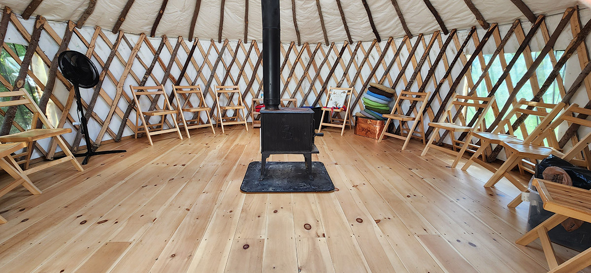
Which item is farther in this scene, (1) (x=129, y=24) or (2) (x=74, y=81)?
(1) (x=129, y=24)

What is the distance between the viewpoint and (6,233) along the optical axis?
1382 millimetres

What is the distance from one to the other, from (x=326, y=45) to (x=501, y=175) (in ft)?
10.4

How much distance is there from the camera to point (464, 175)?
2277 millimetres

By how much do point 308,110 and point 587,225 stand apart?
1654 millimetres

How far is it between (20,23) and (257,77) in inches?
108

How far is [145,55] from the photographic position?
3.60 meters

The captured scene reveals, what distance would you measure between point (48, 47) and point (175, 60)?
4.60 feet

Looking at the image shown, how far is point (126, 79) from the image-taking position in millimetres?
3469

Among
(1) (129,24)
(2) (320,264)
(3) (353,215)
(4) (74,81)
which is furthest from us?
(1) (129,24)

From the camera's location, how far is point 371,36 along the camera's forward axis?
12.8 ft

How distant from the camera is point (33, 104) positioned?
2.10 m

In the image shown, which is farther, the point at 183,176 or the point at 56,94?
the point at 56,94

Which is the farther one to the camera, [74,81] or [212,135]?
[212,135]

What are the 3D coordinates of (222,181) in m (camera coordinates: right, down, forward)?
(-0.60, 0.36, 2.11)

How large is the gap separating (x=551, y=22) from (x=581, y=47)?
1.24 feet

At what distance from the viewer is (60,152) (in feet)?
9.22

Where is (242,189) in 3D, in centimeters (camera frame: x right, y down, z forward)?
(-40, 39, 192)

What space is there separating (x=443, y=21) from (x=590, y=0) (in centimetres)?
124

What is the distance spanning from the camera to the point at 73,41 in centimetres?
293

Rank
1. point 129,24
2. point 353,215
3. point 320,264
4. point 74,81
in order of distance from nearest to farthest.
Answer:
1. point 320,264
2. point 353,215
3. point 74,81
4. point 129,24

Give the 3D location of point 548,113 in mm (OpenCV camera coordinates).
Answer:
(1950, -177, 1988)

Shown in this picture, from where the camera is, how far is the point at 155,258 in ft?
3.91
